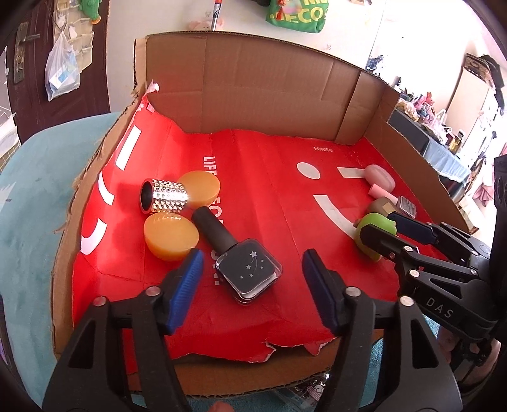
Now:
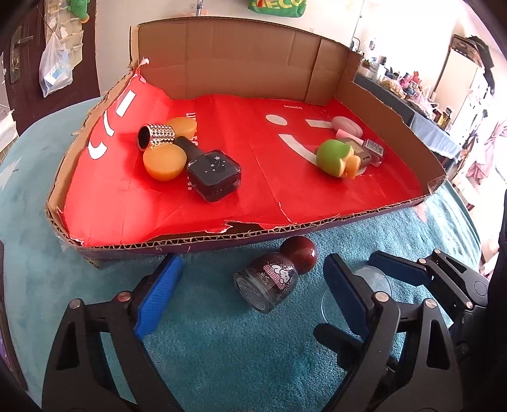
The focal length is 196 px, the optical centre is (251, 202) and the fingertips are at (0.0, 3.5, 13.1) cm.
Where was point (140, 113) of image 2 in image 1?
[146, 155]
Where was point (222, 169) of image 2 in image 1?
[261, 273]
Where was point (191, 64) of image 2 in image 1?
[210, 91]
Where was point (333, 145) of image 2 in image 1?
[379, 223]
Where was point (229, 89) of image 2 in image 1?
[253, 124]
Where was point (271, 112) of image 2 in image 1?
[301, 158]
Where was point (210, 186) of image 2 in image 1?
[248, 298]
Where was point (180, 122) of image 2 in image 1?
[199, 181]
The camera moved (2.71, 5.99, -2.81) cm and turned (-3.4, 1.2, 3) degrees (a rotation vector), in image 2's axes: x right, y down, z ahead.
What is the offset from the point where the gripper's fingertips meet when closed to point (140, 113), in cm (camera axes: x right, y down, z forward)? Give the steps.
Same point in image 1: (146, 155)
Lens distortion: too large to triangulate
Depth by eye ≈ 17.9 cm
Right of the camera ≈ -12.6 cm
Down from the camera ≈ -10.1 cm
Offset = (right, down, depth) − fingertips = (-12.6, -10.1, 17.9) − (0.0, 3.5, 13.1) = (-12.6, -13.6, 4.8) cm
Between the fingers? no
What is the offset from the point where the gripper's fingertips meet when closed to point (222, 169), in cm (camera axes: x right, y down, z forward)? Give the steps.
Same point in image 1: (261, 273)
Lens distortion: small
Corrected for the turn = (261, 273) rotated by (3.4, -1.2, -3) degrees = (260, 260)
Disparity in y = 260 − 169 = 91 px
Pixels from centre = 260 − 202 = 58 px
Depth = (focal length × move down − pixels from centre × move ahead) ÷ disparity = (196 × 5.99 − 58 × (-2.81)) ÷ 91 = (1174.04 − (-162.98)) ÷ 91 = 1337.02 ÷ 91 = 14.7 cm
Right of the camera = (x − centre x) × depth ÷ focal length = (222 − 251) × 14.7 ÷ 196 = -2.2 cm
Down from the camera = (y − centre y) × depth ÷ focal length = (169 − 202) × 14.7 ÷ 196 = -2.5 cm
Offset = (right, down, depth) − fingertips = (-2.2, -2.5, 14.7) − (0.0, 3.5, 13.1) = (-2.2, -6.0, 1.6) cm
Between the fingers? no
